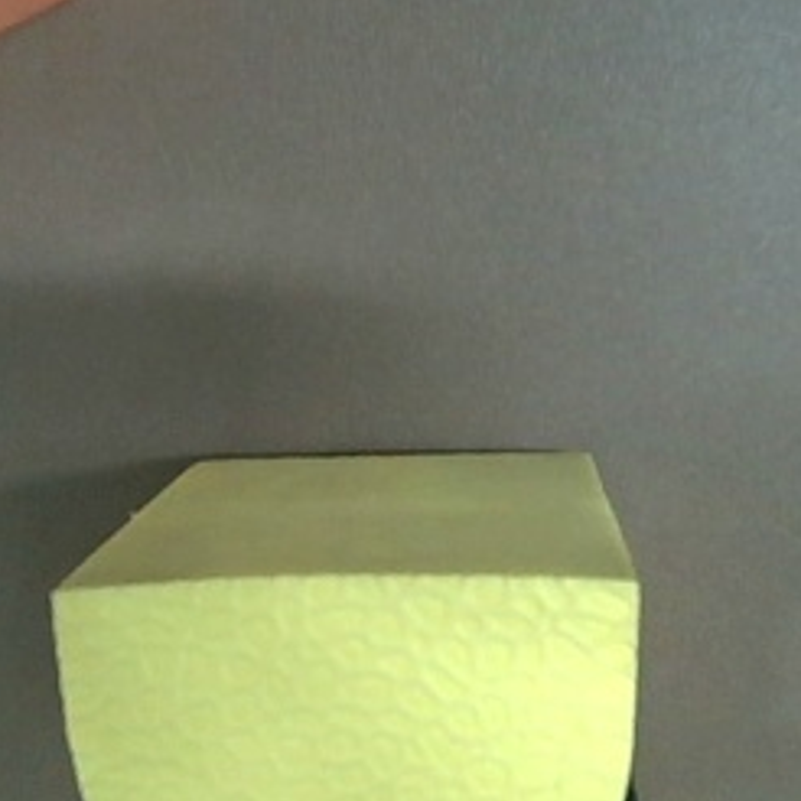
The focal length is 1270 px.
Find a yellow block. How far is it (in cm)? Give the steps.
Position in the image: (353, 675)
Edges: (79, 784), (626, 784)
Size in pixels = 626 - 79 = 547 px
Physical size ~ 5.4 cm
Distance = focal length * physical size / size in pixels = 1270 * 5.4 / 547 = 12.5 cm
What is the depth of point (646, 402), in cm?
19.2
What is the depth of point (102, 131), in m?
0.190
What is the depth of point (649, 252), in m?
0.188
